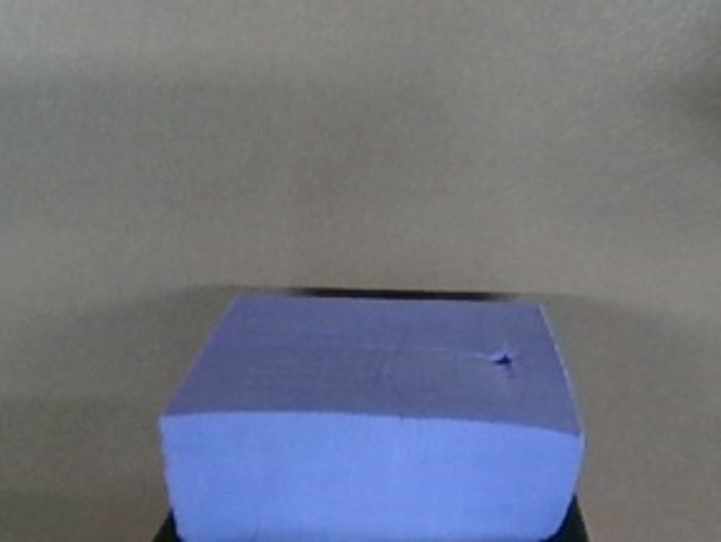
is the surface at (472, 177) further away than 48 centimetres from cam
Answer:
No.
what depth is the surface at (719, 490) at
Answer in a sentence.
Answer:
Its depth is about 21 centimetres.
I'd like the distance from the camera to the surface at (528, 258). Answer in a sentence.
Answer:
That's 20 centimetres.
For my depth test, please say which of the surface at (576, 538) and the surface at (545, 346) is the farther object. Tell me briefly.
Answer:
The surface at (545, 346), I'd say.
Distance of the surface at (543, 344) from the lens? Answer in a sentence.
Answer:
It's roughly 17 centimetres from the lens.
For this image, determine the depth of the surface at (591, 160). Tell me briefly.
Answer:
Approximately 20 centimetres.
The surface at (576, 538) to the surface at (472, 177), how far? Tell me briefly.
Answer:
Just about 8 centimetres.
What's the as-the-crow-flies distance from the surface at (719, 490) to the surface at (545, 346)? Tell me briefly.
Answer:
roughly 7 centimetres
